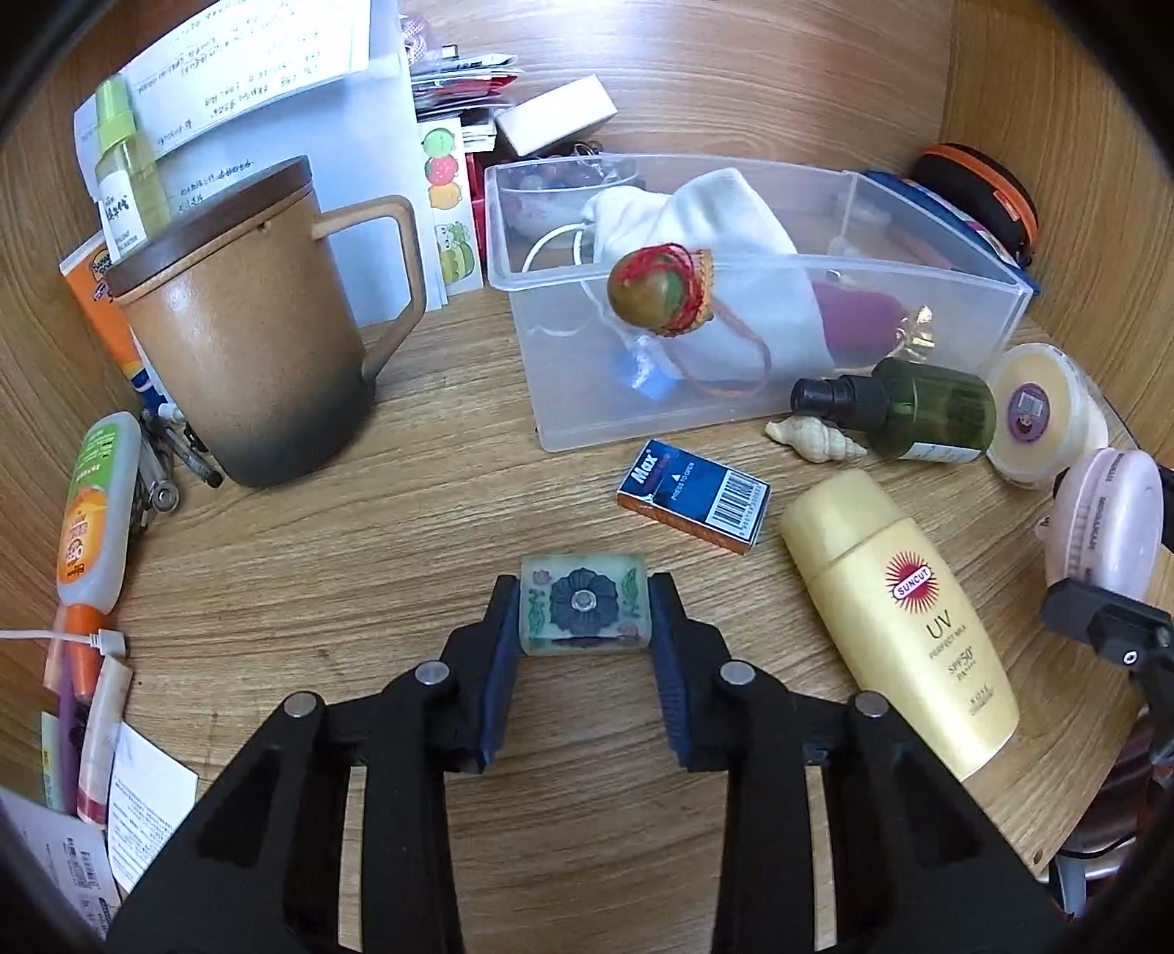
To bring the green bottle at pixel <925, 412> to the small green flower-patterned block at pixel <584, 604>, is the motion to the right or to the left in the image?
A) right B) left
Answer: B
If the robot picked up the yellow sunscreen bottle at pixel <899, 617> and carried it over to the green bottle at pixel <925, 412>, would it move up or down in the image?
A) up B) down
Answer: A
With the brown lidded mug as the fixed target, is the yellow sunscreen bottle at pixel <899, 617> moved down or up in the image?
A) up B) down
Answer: A
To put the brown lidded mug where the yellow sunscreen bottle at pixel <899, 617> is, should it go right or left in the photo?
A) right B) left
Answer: A
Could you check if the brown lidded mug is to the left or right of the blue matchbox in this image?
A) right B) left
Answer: B
